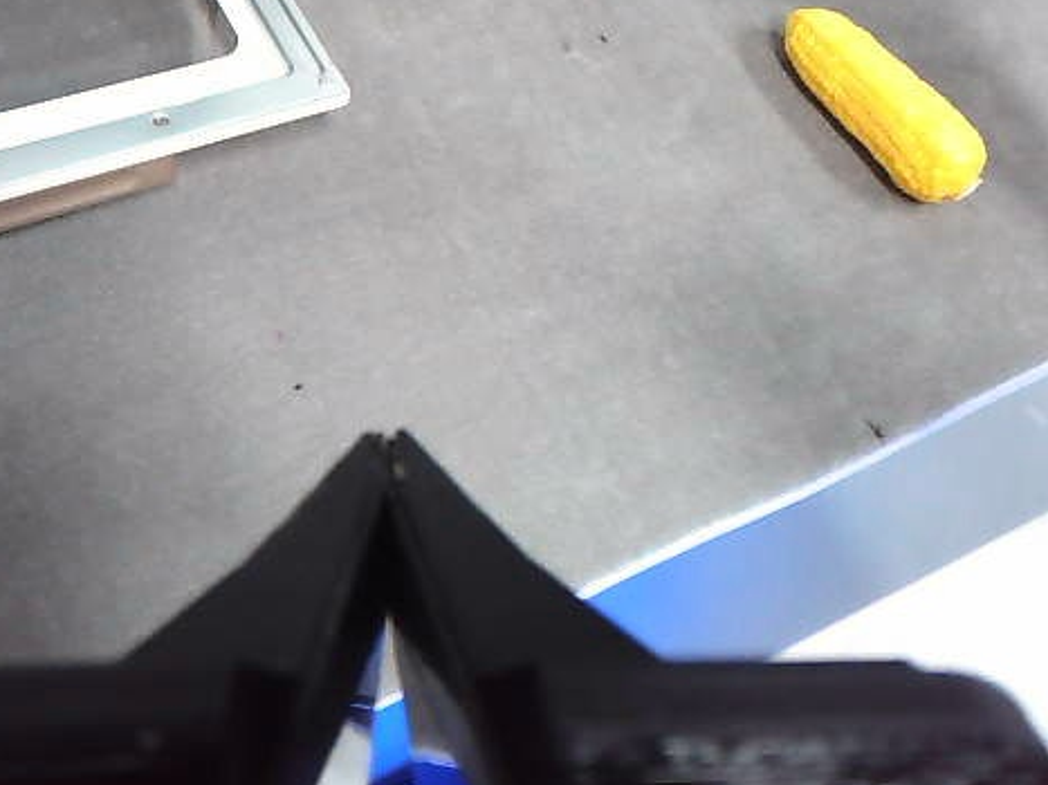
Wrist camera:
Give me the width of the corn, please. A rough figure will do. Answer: 45 millimeters
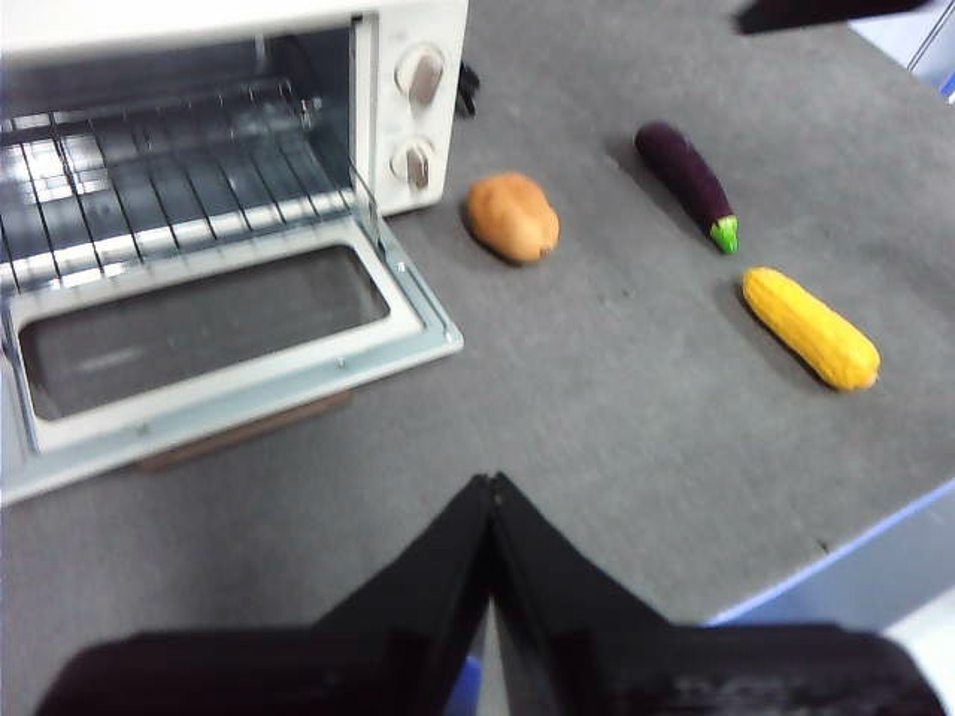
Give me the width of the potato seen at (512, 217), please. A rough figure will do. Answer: 66 millimeters
